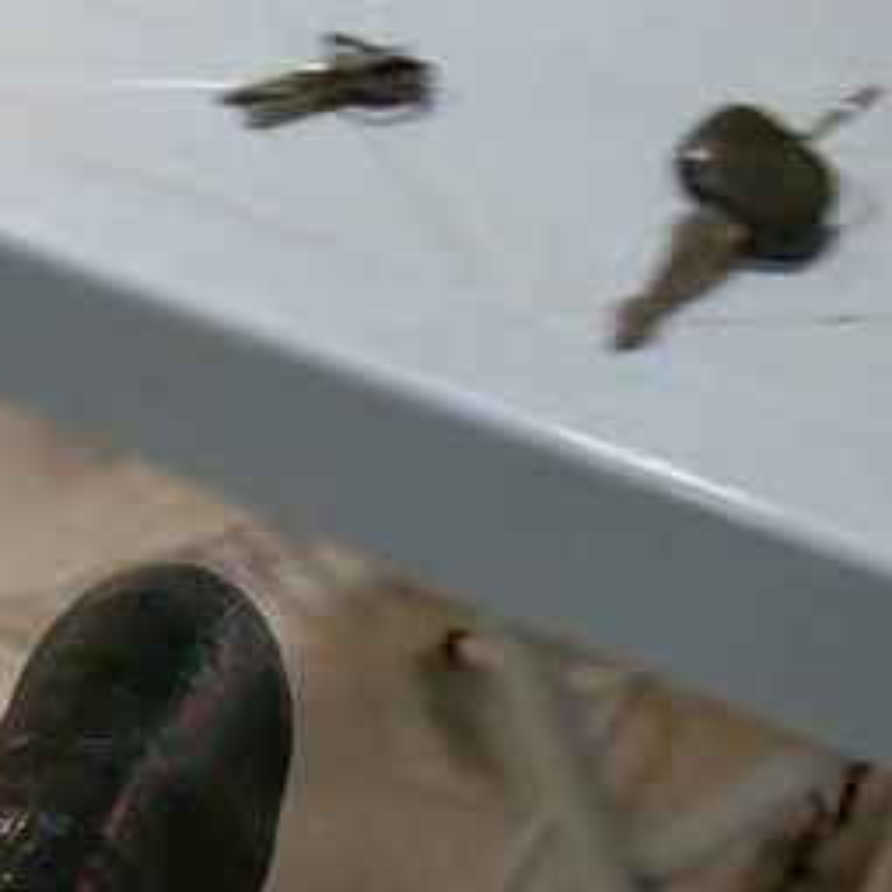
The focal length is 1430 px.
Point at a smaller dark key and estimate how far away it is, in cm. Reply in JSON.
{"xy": [330, 85], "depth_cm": 32.4}
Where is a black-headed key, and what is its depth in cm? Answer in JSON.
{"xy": [729, 201], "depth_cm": 28.5}
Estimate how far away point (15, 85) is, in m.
0.312
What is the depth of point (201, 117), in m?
0.309
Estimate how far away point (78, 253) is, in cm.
26.0
